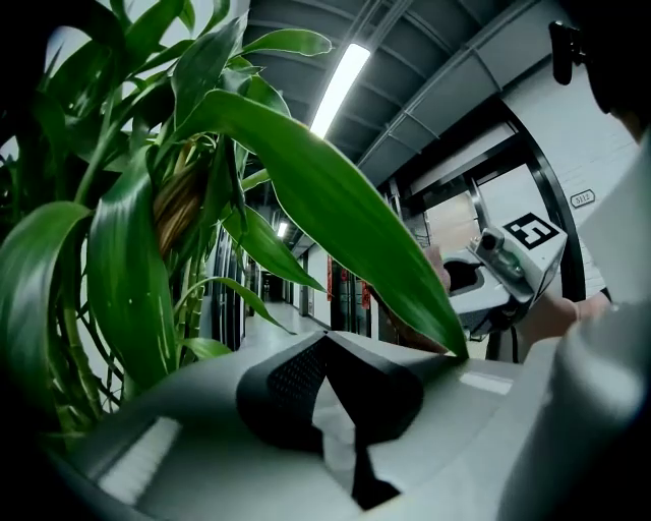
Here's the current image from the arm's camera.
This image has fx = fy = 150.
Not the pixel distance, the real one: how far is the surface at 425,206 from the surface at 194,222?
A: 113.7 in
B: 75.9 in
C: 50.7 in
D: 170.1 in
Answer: A: 113.7 in
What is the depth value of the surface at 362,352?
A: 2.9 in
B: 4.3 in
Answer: A: 2.9 in
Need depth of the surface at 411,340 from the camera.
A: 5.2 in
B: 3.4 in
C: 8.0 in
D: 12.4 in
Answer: A: 5.2 in
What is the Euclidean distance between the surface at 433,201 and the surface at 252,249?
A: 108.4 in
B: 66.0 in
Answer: A: 108.4 in
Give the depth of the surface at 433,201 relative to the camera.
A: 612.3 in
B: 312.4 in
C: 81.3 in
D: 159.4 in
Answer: C: 81.3 in
